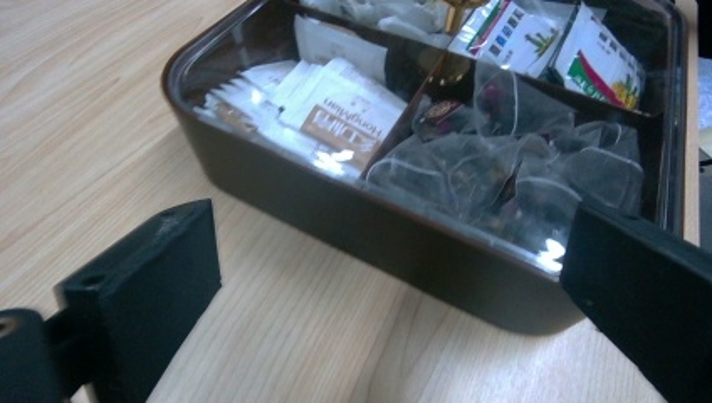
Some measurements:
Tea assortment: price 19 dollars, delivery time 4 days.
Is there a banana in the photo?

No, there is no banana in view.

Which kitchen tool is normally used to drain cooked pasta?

A colander

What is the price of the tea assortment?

19 dollars

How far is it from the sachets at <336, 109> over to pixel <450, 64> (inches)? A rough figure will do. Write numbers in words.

Three inches

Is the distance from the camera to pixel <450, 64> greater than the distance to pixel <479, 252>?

Yep

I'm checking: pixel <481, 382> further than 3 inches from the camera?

Yep

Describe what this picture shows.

Two dark gripper fingers are in front of a dark brown divided box holding small packets and sheer pouches on a light wood-grain surface.

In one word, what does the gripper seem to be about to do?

Grasping

